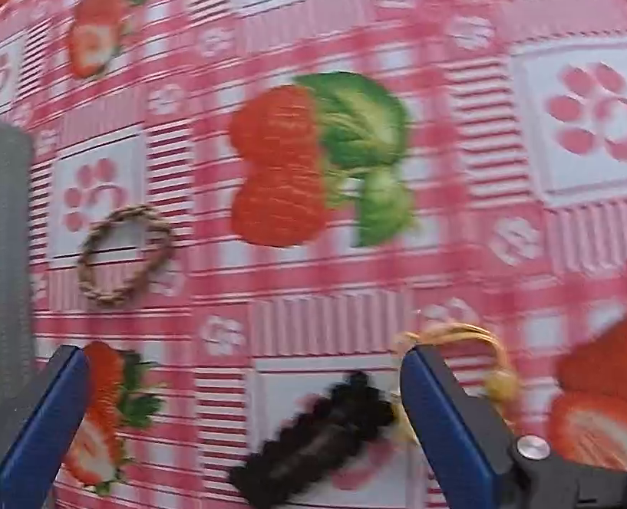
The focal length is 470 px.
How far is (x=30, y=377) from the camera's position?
0.23 meters

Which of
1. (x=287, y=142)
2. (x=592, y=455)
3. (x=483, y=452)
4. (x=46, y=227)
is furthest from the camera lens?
(x=46, y=227)

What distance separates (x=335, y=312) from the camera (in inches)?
7.61

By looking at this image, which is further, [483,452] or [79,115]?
[79,115]

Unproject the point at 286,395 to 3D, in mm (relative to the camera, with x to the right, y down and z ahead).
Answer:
(-10, 60, 195)

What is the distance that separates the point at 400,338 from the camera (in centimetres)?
18.4

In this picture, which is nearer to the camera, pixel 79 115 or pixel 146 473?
pixel 146 473

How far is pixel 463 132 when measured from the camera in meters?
0.18

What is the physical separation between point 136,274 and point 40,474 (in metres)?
0.15

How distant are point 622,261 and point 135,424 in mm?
235

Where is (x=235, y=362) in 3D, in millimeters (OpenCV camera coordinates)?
(-34, 48, 204)

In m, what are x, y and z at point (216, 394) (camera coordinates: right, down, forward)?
(-0.043, 0.064, 0.205)

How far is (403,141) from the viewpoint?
193 mm

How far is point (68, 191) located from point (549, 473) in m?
0.27

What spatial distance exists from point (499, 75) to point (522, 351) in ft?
0.37

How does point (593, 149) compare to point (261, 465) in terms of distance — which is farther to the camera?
point (261, 465)

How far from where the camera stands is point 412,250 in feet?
0.61

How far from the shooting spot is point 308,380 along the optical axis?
193mm

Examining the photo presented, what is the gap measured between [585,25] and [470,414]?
0.602 ft

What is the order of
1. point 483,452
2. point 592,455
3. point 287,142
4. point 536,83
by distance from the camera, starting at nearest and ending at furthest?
1. point 483,452
2. point 592,455
3. point 536,83
4. point 287,142

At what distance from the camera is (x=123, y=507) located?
0.21 meters

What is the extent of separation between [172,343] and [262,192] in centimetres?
8.3

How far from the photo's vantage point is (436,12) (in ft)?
0.64
